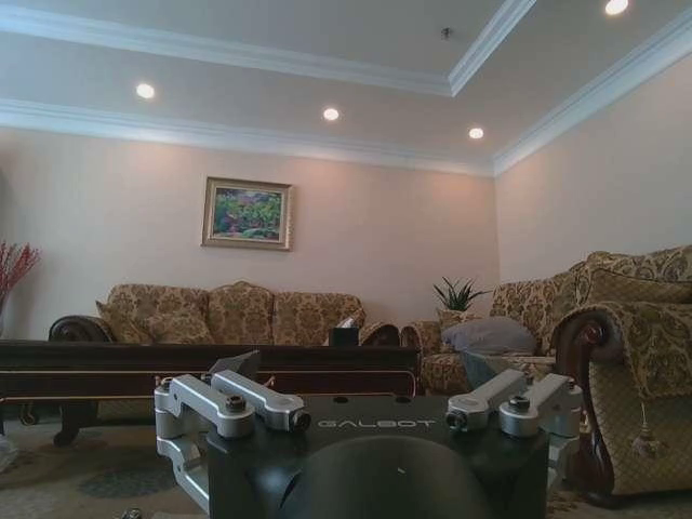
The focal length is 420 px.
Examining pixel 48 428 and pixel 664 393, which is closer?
pixel 664 393

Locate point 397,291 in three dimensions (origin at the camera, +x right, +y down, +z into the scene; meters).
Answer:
(0.552, 0.275, 4.086)

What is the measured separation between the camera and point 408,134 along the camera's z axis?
4.121 metres

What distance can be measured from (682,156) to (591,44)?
0.958 metres

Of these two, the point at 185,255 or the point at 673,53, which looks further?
the point at 185,255

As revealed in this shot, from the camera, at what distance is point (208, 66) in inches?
122.83

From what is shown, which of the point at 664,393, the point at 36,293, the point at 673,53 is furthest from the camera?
the point at 36,293

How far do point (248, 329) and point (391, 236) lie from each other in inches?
65.91

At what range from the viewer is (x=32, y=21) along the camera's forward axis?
109.70 inches

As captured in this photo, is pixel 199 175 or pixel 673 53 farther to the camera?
pixel 199 175

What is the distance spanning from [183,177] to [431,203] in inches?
95.73

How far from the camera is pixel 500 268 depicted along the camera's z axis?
4.385 meters

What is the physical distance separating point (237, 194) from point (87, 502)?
9.567 ft

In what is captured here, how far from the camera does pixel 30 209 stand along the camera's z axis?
3.509m

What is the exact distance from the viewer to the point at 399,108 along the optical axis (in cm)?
365.8

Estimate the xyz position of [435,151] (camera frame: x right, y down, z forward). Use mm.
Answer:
(1002, -1170, 4446)

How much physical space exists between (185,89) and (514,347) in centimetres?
310.3

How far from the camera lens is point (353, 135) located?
4.162 metres

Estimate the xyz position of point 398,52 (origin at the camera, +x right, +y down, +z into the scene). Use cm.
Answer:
(43.4, -156.6, 312.4)

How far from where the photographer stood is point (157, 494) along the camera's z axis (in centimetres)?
144.7

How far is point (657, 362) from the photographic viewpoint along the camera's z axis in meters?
1.295

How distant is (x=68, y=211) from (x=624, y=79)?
176.92 inches

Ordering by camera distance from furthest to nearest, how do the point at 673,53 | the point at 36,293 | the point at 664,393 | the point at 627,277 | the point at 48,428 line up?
1. the point at 36,293
2. the point at 673,53
3. the point at 48,428
4. the point at 627,277
5. the point at 664,393
